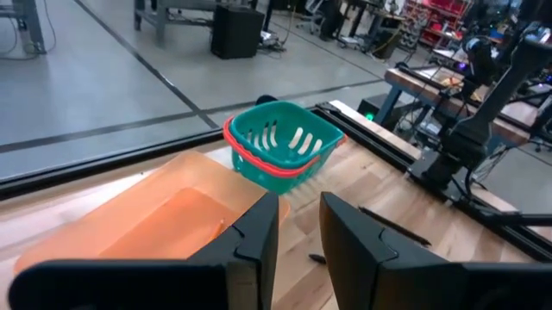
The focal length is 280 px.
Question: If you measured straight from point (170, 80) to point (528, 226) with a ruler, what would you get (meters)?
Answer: 2.747 m

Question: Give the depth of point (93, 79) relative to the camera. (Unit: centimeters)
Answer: 233.1 cm

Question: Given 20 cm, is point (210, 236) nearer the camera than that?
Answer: nope

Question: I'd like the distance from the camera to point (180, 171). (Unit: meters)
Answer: 0.435 m

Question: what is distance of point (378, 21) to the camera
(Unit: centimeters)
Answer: 518.0 cm

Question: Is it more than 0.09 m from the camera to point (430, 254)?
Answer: nope

